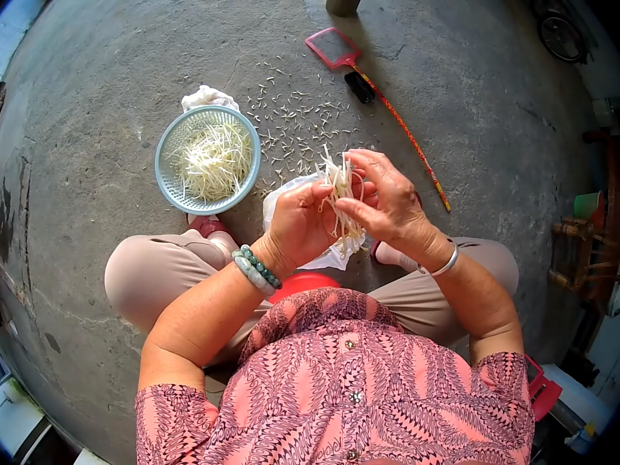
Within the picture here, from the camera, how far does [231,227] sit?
26.44 inches

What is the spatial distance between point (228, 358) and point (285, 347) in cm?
14.8

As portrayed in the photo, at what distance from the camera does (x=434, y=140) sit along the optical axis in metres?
0.703

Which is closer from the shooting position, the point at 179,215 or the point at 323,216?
the point at 323,216

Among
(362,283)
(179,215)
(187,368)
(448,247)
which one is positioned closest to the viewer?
(187,368)

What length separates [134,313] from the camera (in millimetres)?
224

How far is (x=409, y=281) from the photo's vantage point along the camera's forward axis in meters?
0.437

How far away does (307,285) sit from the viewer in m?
0.663

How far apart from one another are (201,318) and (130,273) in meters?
0.108

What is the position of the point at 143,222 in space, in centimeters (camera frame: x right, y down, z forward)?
(-55.6, -3.0, 65.6)

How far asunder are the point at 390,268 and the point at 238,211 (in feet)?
1.662

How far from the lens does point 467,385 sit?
184mm

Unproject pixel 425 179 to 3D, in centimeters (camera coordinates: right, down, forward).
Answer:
(39.1, -17.6, 71.8)

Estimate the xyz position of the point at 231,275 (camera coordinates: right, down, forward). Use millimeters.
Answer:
(-87, 49, 255)

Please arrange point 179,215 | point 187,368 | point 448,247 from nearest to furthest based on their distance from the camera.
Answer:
point 187,368
point 448,247
point 179,215

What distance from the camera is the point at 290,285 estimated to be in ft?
2.139

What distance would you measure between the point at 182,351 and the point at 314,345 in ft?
0.492

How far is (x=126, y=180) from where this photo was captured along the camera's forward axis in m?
0.627

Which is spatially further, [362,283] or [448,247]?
[362,283]

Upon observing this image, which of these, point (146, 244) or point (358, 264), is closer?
point (146, 244)

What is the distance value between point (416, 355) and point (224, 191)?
58.5cm

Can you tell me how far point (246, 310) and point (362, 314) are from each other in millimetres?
188

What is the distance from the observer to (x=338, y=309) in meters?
0.346
